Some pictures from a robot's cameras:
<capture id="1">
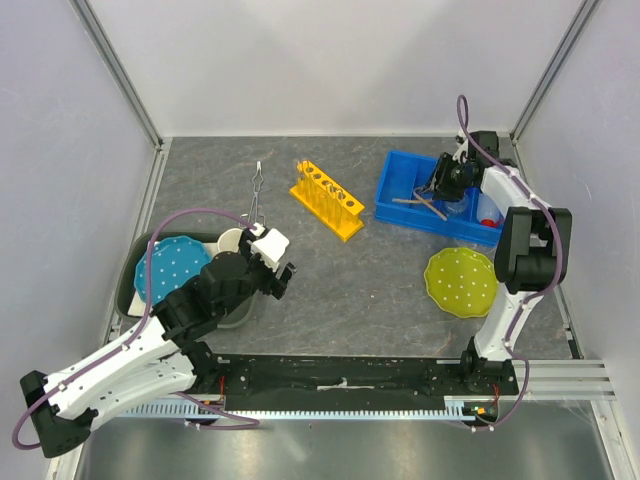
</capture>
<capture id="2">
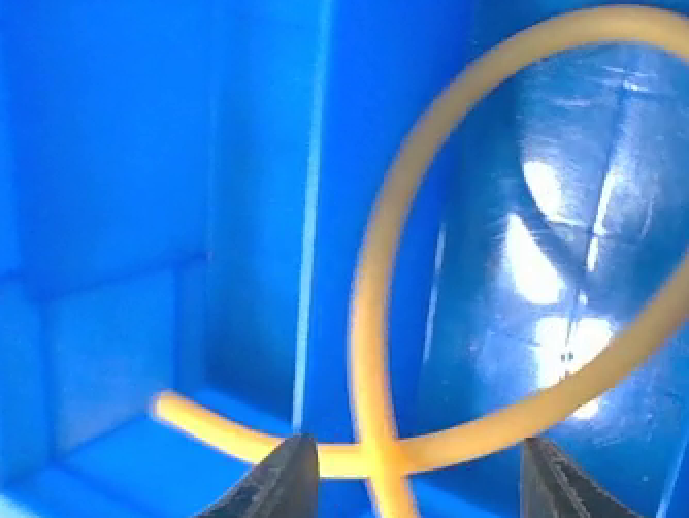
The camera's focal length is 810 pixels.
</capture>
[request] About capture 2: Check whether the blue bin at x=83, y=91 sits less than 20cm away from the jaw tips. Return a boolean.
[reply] true
